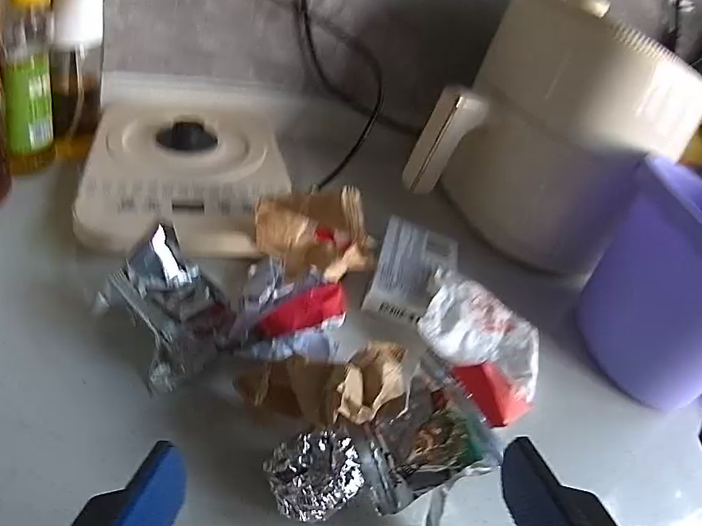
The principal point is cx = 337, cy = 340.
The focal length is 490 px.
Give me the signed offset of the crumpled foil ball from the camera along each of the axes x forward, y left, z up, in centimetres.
(21.4, 1.0, -7.0)
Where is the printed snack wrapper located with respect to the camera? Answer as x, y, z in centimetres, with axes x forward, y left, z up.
(22.9, -4.7, -6.1)
